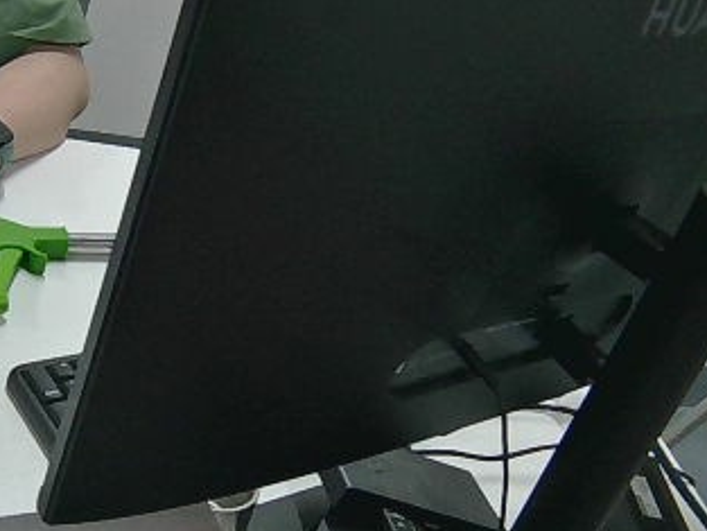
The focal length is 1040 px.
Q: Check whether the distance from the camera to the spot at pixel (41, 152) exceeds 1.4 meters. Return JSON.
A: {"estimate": false}
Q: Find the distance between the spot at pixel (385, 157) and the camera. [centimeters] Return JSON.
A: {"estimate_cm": 41.6}
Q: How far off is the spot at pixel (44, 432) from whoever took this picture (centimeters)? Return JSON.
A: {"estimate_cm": 67.8}
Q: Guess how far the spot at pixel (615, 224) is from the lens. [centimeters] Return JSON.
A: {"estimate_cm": 53.0}
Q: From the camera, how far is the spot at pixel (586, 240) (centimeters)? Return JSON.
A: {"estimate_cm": 54.7}
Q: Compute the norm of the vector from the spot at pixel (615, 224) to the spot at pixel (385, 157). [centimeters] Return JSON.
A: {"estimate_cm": 16.3}
